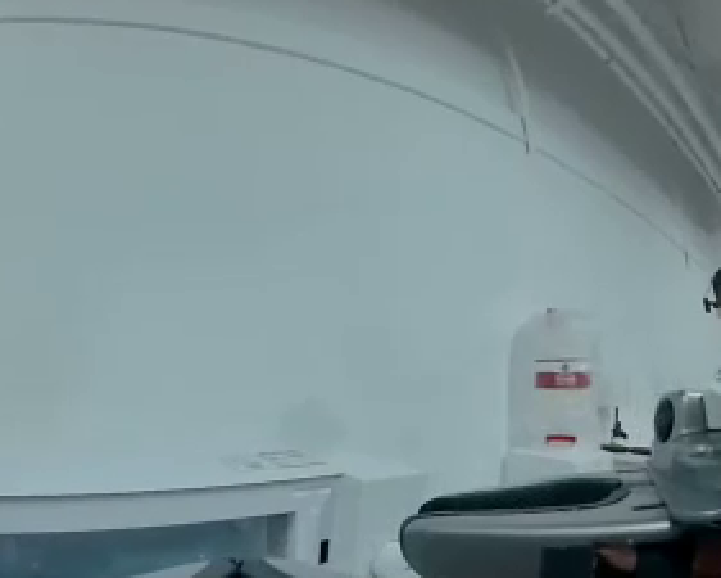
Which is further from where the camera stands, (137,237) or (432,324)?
(432,324)

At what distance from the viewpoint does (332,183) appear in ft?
3.82

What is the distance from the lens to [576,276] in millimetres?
1858

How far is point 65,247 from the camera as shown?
715mm

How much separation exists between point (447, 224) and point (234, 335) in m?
0.85

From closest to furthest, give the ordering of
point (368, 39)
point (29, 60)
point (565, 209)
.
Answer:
point (29, 60)
point (368, 39)
point (565, 209)

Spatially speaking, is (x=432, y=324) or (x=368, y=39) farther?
(x=368, y=39)

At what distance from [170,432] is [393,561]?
666 mm

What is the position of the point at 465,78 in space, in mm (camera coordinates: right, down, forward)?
(489, -913, 1718)

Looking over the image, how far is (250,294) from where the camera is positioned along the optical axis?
3.097 ft

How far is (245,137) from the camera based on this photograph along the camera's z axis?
104.2cm

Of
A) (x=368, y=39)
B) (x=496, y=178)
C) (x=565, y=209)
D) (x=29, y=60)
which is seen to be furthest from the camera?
(x=565, y=209)

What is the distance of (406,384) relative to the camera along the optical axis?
116.5cm

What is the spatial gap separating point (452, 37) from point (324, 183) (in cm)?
119.8

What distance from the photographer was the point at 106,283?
29.60 inches

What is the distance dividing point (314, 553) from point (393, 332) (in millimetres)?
899

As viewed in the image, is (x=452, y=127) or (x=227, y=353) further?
(x=452, y=127)

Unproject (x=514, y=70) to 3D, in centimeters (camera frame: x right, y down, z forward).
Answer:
(80.6, -108.5, 194.1)

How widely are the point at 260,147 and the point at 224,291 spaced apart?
434 mm

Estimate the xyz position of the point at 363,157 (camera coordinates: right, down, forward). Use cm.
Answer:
(1.9, -41.0, 125.6)

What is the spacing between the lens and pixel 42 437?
595 mm

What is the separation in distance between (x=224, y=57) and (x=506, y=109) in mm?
1309

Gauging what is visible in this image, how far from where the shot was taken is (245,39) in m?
1.13
